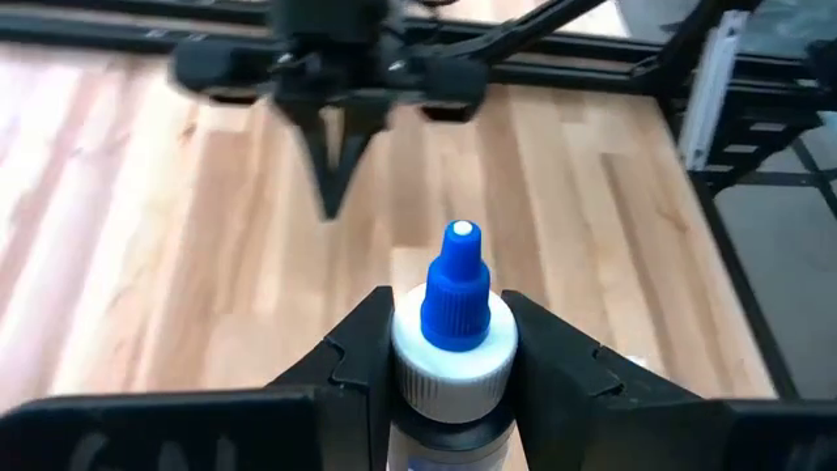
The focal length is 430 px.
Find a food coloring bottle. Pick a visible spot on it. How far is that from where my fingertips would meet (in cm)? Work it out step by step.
Where the fingertips would meet: pixel (460, 313), depth: about 11.0 cm
Food coloring bottle: pixel (457, 332), depth: about 8.2 cm
Forward = object depth - fingertip depth = 8.2 - 11.0 = -2.8 cm
Right of the fingertips: about -0.3 cm
Down from the fingertips: about -0.1 cm
Straight-line distance = sqrt(forward^2 + right^2 + down^2) = sqrt((-2.8)^2 + (-0.3)^2 + (-0.1)^2) = 2.8 cm
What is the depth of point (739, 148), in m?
0.570
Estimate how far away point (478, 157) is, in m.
0.413
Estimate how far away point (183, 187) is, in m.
0.350
